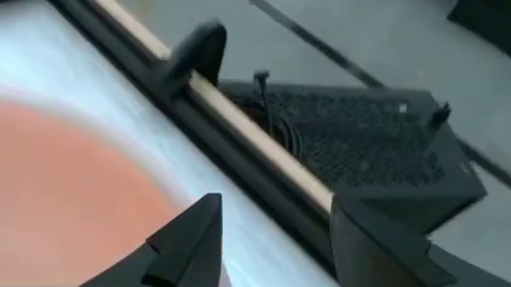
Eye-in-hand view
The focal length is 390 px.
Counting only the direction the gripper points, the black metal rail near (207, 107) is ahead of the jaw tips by 204 millimeters.
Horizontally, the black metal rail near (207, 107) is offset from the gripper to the left.
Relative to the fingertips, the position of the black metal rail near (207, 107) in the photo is higher.
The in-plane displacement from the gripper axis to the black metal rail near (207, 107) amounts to 32 millimeters to the left and 25 millimeters down.
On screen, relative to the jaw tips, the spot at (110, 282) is lower.
